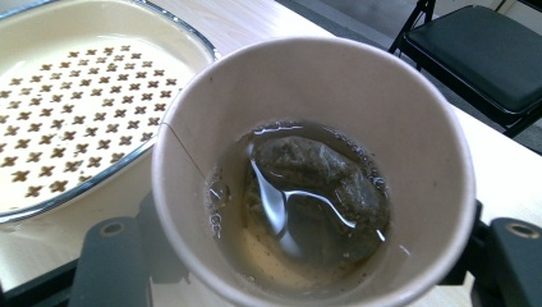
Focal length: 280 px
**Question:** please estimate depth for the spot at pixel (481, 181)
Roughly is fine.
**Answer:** 30 cm.

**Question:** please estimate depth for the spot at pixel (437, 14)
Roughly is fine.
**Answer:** 125 cm.

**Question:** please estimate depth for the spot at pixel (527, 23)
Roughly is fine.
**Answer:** 101 cm.

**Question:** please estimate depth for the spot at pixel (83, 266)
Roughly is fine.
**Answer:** 5 cm.

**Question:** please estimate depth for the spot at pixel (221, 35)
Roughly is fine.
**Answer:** 38 cm.

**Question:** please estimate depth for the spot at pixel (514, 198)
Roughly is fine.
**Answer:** 29 cm.

